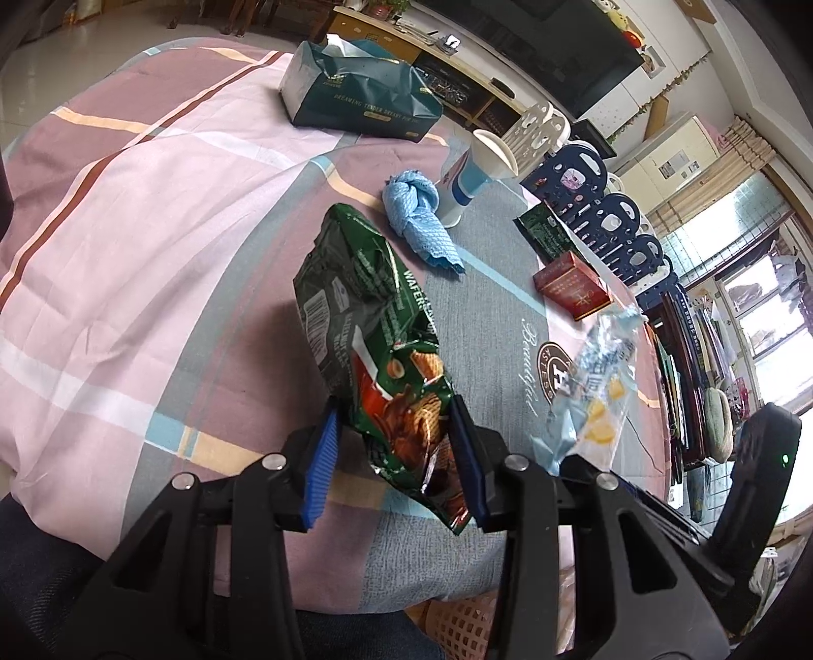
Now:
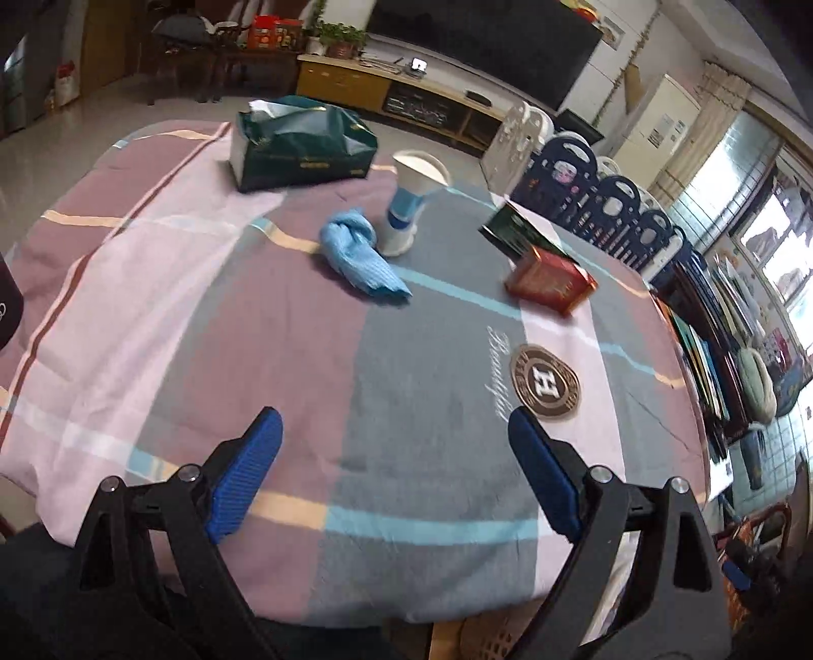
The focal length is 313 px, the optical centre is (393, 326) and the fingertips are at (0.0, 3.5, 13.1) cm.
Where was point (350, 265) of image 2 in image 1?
[414, 229]
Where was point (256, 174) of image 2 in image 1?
[314, 110]
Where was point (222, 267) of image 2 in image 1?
[277, 202]
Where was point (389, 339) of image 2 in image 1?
[444, 313]
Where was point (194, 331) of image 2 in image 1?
[238, 271]
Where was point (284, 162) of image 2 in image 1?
[349, 105]
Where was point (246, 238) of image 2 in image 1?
[305, 175]
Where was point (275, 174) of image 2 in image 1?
[335, 116]
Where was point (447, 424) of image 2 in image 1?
[490, 406]
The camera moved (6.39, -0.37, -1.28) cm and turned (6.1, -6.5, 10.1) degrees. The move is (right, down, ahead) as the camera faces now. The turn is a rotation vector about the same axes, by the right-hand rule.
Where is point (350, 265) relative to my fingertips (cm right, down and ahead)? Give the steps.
Same point in image 1: (414, 229)
Lens distortion: small
Without the rotation = (414, 229) rotated by (-6.1, 6.5, -10.1) degrees = (435, 258)
Shift in x = 435 − 350 = 85 px
Pixels from centre = 435 − 393 = 42 px
Depth = (focal length × move right − pixels from centre × move ahead) / shift = (313 × 6.39 − 42 × (-1.28)) / 85 = (2000.07 − (-53.76)) / 85 = 2053.83 / 85 = 24.2 cm
Right of the camera = (x − centre x) × depth / focal length = (350 − 393) × 24.2 / 313 = -3.3 cm
Down from the camera = (y − centre y) × depth / focal length = (265 − 326) × 24.2 / 313 = -4.7 cm
Offset = (right, down, depth) − fingertips = (-3.3, -4.7, 24.2) − (0.0, 3.5, 13.1) = (-3.3, -8.2, 11.1) cm
Between the fingers? no
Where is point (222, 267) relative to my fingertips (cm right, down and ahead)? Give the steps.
Same point in image 1: (277, 202)
Lens distortion: too large to triangulate
Depth by eye ≈ 20.5 cm
Right of the camera ≈ -12.7 cm
Down from the camera ≈ -4.4 cm
Offset = (right, down, depth) − fingertips = (-12.7, -4.4, 20.5) − (0.0, 3.5, 13.1) = (-12.7, -7.9, 7.4) cm
Between the fingers? no
